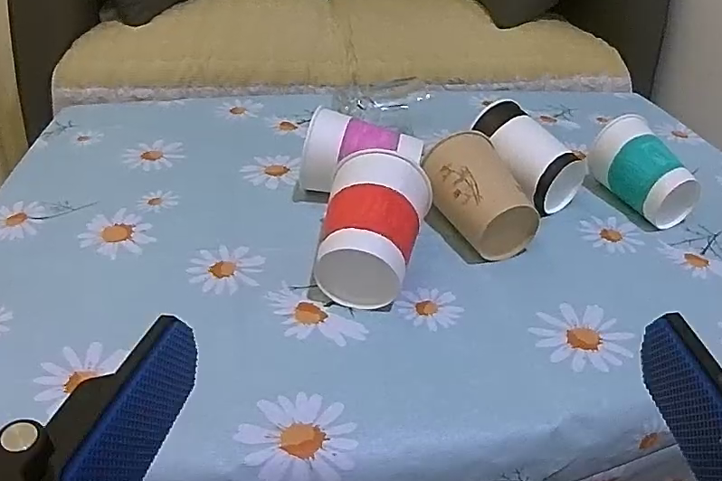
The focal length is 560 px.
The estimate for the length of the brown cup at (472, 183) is 103 millimetres.
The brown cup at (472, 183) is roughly 56 millimetres across.
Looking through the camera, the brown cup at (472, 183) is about 401 millimetres away.
